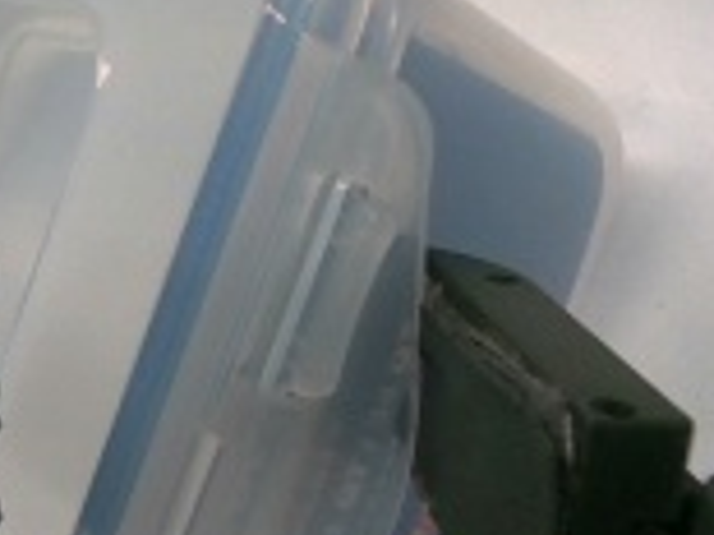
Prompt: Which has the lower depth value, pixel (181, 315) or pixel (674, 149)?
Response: Between pixel (181, 315) and pixel (674, 149), the lens is nearest to pixel (181, 315).

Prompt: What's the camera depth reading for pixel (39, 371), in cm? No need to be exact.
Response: Seen from the camera, pixel (39, 371) lies at a depth of 9 cm.

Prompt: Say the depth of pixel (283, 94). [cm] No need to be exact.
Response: Pixel (283, 94) appears at a camera distance of 8 cm.

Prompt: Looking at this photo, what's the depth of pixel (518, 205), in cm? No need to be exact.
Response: The photo places pixel (518, 205) at a depth of 12 cm.

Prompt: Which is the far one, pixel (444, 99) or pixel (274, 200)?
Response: Comparing how far pixel (444, 99) and pixel (274, 200) are from the camera, the farther is pixel (444, 99).

